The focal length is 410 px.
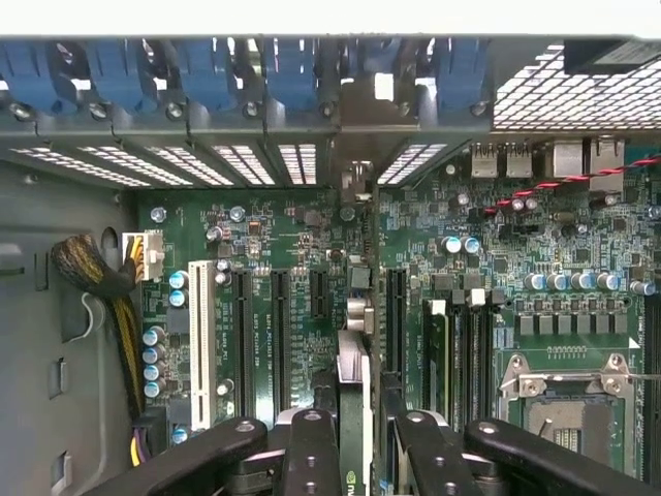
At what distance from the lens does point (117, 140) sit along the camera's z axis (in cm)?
11.3

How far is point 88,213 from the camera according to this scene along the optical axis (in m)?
0.179

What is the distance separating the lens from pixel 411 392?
0.218 m

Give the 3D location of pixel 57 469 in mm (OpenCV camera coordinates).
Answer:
(-107, 85, 158)

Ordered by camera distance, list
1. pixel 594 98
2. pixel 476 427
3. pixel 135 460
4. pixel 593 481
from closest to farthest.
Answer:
1. pixel 593 481
2. pixel 476 427
3. pixel 594 98
4. pixel 135 460

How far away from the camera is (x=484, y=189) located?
218 mm

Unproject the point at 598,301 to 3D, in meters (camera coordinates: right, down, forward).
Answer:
(0.148, 0.027, 0.222)

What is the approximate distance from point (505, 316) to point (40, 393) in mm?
216

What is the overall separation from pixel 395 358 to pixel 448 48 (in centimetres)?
16.1

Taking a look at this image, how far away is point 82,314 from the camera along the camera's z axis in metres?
0.174

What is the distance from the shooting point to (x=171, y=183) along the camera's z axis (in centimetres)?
19.5

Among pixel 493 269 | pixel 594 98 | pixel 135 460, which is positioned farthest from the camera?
pixel 493 269

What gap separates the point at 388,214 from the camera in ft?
0.716

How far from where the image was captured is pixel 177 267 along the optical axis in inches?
8.47

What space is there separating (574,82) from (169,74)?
119mm

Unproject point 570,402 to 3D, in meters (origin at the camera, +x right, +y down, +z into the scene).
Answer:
(0.132, 0.082, 0.220)

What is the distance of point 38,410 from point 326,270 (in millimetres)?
134

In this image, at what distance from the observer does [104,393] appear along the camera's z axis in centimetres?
19.2

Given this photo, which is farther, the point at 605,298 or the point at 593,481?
the point at 605,298

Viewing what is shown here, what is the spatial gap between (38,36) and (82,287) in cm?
10.6

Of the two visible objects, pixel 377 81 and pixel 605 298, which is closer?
pixel 377 81

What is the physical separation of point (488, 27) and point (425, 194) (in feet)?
0.500

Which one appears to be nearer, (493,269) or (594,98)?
(594,98)
